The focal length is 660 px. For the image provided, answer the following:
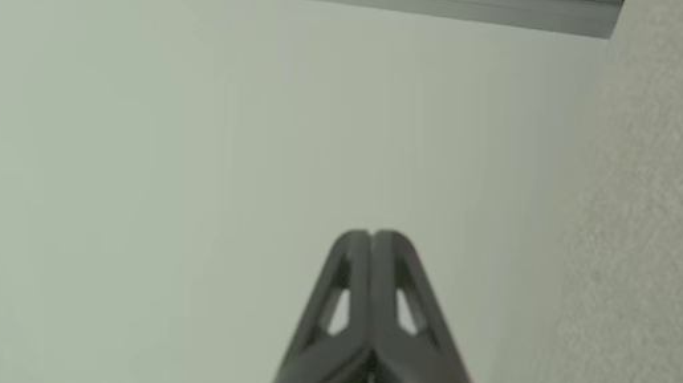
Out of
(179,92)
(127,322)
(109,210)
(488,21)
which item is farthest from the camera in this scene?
(127,322)

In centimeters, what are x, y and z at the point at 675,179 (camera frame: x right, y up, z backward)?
(13.6, 0.5, -25.7)

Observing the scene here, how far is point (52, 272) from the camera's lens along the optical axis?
90.2 centimetres

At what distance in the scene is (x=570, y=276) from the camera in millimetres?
362

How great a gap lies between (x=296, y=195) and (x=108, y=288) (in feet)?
1.040

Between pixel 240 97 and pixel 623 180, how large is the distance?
0.503 meters

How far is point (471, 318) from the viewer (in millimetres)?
889

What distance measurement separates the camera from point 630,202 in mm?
299

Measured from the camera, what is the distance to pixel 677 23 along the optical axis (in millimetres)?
279

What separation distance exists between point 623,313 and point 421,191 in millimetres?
498

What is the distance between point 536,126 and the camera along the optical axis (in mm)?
715

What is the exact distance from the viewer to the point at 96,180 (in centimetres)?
81.3

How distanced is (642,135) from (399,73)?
423 millimetres

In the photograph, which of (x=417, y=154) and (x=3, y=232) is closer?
(x=417, y=154)

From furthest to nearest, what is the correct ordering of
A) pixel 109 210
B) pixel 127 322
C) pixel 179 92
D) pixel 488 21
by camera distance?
pixel 127 322
pixel 109 210
pixel 179 92
pixel 488 21

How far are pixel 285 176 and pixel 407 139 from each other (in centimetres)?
15.5

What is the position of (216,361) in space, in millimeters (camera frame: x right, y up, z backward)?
(-186, -254, -976)

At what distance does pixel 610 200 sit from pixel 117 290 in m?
0.752

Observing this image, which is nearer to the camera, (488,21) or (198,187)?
(488,21)

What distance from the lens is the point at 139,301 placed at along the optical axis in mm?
921

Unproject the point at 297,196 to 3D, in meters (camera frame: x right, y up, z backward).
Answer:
(-0.053, -0.006, -0.801)

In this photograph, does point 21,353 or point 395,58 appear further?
point 21,353

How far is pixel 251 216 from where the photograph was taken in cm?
82.4
